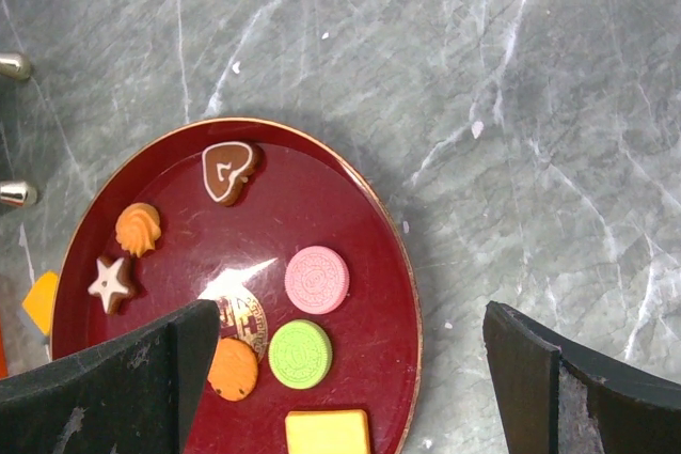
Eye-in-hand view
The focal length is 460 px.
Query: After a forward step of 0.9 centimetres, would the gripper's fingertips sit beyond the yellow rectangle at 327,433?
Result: nope
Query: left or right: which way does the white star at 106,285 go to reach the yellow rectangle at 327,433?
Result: right
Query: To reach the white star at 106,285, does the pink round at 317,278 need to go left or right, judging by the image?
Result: left
